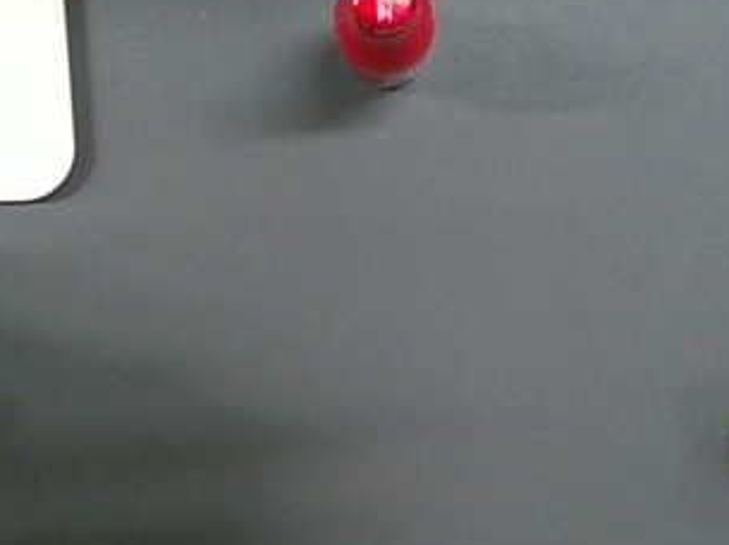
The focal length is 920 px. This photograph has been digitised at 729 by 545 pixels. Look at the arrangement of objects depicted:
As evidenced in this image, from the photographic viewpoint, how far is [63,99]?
59.7 cm

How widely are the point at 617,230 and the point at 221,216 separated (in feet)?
0.86

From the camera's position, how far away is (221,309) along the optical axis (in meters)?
0.61

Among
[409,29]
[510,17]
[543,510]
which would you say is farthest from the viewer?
[543,510]

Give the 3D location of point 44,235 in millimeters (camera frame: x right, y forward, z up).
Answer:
(-209, 609, 24)

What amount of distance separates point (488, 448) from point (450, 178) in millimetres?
185

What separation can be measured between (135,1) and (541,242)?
0.30 metres

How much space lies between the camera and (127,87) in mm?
598

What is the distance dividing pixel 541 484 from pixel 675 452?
95 mm

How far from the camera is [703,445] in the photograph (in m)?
0.62

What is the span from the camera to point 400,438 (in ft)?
2.05

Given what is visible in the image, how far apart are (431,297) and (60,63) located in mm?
281

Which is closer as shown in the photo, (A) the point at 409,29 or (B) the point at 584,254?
(A) the point at 409,29

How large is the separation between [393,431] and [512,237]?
0.15 meters

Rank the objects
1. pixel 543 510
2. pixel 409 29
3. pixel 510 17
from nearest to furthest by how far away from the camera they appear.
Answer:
pixel 409 29, pixel 510 17, pixel 543 510

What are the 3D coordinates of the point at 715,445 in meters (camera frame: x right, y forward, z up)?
(0.243, 0.624, -0.120)

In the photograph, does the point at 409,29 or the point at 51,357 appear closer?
the point at 409,29

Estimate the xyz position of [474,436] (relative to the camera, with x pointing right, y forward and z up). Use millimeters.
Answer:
(75, 624, -112)

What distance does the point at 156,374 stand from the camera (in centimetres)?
62.0

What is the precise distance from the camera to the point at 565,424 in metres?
0.62

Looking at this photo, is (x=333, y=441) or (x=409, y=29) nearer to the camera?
(x=409, y=29)

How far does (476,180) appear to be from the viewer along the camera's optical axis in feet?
1.98

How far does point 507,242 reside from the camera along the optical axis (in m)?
0.61
